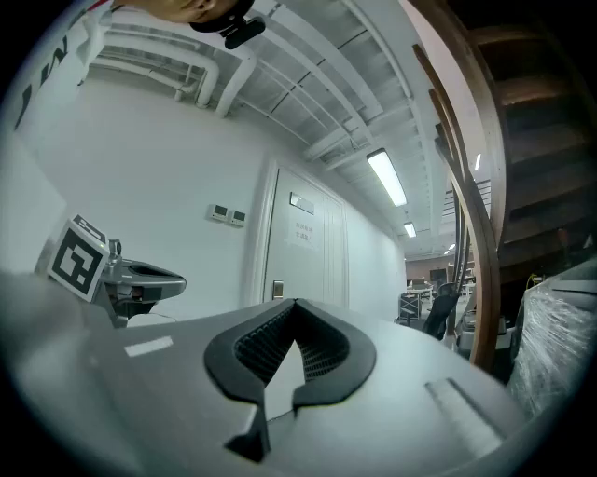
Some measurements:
From the viewpoint of this photo, the spot at pixel 310,205 is 119.7 centimeters away.
Seen from the camera, the spot at pixel 332,283 lies at a depth of 119.9 centimeters.
In camera coordinates, the spot at pixel 357,273 has a depth of 155.3 centimeters.
Measured from the camera, the spot at pixel 330,219 is 136.0 centimeters away.
distance from the spot at pixel 241,279 to the spot at pixel 357,273 is roughly 133.6 centimeters
The spot at pixel 241,279 lies at roughly 70.6 centimeters from the camera.
The z-distance from the camera to the spot at pixel 220,216 is 68.9 centimeters.
